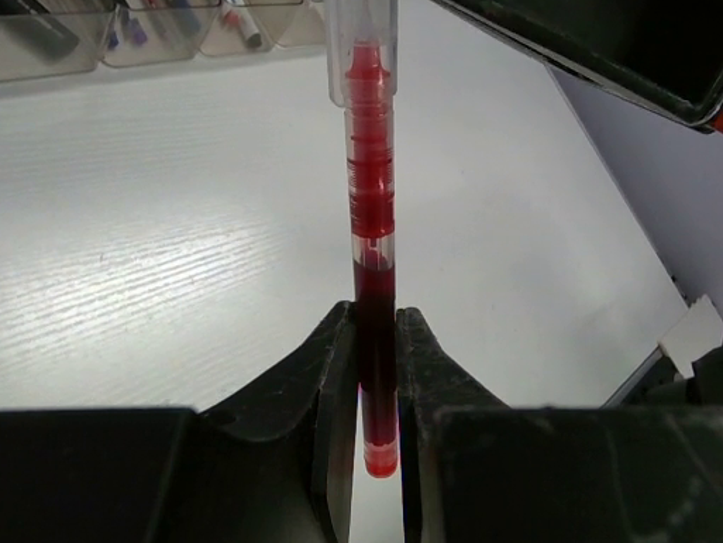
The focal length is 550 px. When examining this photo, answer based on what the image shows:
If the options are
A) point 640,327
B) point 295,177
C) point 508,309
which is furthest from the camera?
point 640,327

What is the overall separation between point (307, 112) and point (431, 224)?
152 millimetres

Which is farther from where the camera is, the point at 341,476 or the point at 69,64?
the point at 69,64

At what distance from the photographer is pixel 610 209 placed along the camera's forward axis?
71.9cm

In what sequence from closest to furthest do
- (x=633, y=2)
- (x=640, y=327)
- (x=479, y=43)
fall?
(x=633, y=2) < (x=640, y=327) < (x=479, y=43)

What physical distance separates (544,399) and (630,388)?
14.2cm

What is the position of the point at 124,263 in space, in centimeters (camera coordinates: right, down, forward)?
(-14.6, -0.5, 35.1)

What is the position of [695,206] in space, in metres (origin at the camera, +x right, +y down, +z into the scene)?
(0.470, -0.091, 0.739)

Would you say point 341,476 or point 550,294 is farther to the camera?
point 550,294

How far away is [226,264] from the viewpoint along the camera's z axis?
1.270 ft

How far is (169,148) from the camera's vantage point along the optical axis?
0.399 metres

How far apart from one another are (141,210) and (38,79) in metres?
0.107

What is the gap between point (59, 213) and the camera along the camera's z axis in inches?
13.45

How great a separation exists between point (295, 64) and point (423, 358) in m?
0.454

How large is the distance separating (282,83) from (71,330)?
273 mm

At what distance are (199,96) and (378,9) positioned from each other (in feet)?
1.209

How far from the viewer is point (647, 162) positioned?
769mm

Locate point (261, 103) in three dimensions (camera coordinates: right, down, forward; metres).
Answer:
(-0.083, -0.140, 0.462)

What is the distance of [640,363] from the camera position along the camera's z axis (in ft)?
2.026

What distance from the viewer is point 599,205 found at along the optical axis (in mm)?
707

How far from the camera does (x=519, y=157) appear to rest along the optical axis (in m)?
0.645

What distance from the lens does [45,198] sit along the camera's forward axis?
340 millimetres

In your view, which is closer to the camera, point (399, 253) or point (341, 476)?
point (341, 476)
